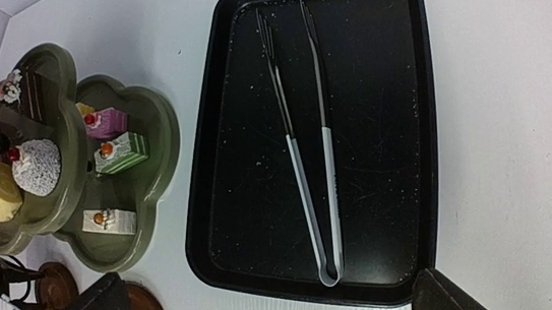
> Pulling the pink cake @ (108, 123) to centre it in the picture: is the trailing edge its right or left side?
left
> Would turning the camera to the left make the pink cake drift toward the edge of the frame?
no
